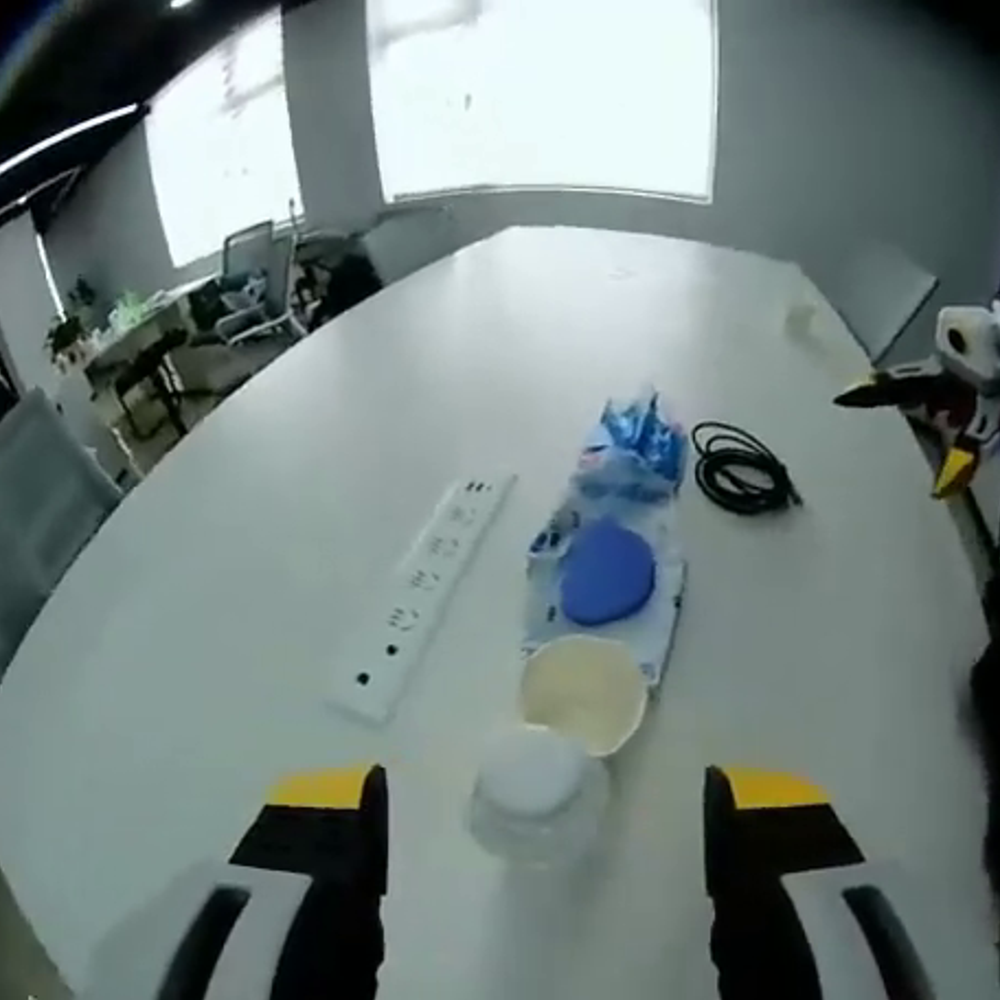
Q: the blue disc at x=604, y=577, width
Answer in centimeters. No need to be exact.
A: About 8 centimeters across.
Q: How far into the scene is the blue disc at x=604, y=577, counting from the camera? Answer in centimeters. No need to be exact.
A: Close to 39 centimeters.
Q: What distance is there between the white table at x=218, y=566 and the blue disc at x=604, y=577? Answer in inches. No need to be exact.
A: Around 17 inches, point to point.
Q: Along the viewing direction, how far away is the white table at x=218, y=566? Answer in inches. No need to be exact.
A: Its depth is about 17 inches.
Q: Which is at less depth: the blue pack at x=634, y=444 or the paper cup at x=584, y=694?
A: The paper cup, it seems.
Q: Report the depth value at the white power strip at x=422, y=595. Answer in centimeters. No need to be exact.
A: Maybe 40 centimeters.
